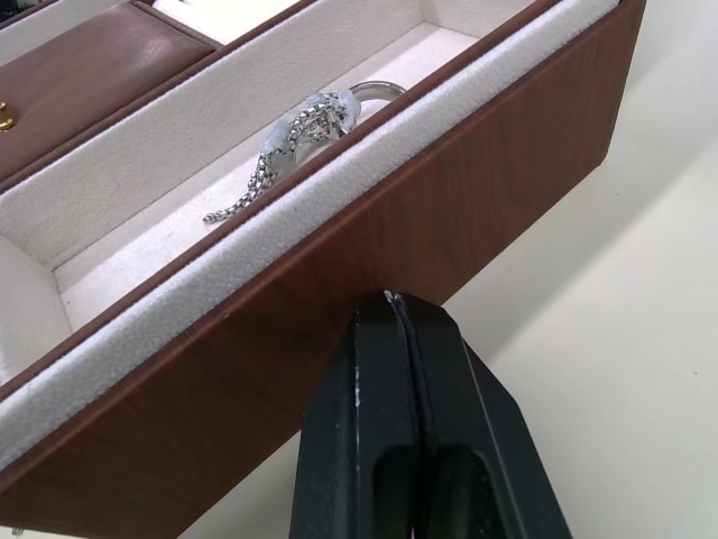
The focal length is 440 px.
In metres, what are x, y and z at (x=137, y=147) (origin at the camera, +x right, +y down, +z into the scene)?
(-0.068, -0.037, 0.133)

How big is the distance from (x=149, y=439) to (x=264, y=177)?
0.085 metres

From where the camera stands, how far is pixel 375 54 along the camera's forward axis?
168 millimetres

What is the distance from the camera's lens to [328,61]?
157mm

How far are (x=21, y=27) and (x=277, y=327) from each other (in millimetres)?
230

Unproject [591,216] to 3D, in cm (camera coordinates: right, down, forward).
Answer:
(6.7, -1.5, 12.5)

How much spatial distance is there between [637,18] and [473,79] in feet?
0.172

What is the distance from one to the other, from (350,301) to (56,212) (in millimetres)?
104

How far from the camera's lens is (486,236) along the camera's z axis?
0.114 m

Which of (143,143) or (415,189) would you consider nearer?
(415,189)

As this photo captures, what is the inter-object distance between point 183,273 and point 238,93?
0.094m

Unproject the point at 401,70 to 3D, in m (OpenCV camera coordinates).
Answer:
(0.016, -0.072, 0.159)

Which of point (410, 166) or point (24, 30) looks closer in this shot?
point (410, 166)

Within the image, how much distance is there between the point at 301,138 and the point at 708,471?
0.132m

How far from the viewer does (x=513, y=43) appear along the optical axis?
0.281 feet

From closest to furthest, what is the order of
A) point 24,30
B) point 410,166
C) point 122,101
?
point 410,166 → point 122,101 → point 24,30

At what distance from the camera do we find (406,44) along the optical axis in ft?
0.544

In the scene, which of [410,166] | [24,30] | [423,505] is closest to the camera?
[423,505]

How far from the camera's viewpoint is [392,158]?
0.262ft

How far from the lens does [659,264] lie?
11.2 cm

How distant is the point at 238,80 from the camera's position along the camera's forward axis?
0.457ft

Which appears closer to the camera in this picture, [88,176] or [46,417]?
[46,417]

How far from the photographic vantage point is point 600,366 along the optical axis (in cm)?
10.2
